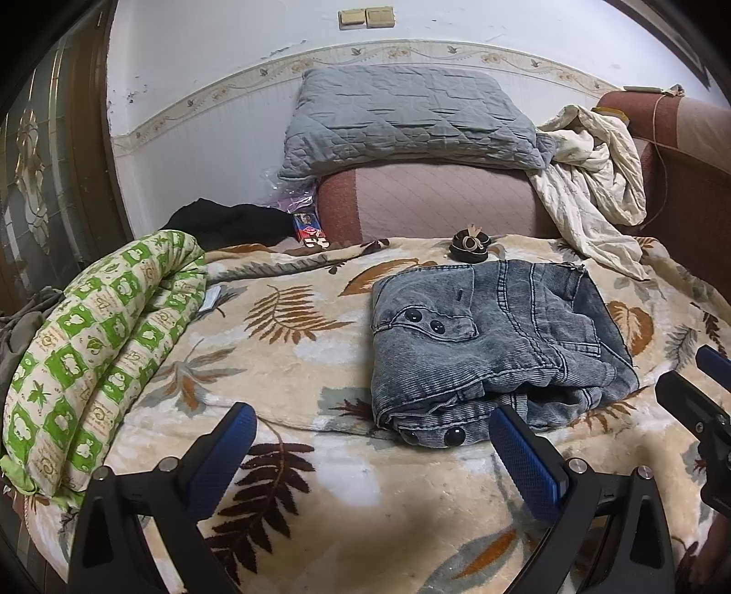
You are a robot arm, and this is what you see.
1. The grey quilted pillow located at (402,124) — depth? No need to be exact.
The camera is 485 mm from the grey quilted pillow located at (402,124).
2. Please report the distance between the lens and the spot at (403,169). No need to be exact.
The depth is 556 mm.
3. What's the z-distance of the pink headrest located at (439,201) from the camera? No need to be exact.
I'd say 553 mm.
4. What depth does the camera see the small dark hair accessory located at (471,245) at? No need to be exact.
Estimated at 457 mm.
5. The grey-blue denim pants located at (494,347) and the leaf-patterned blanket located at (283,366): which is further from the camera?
The leaf-patterned blanket is the farther one.
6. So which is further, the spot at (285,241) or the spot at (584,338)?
The spot at (285,241) is further.
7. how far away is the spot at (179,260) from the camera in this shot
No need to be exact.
Close to 378 mm.
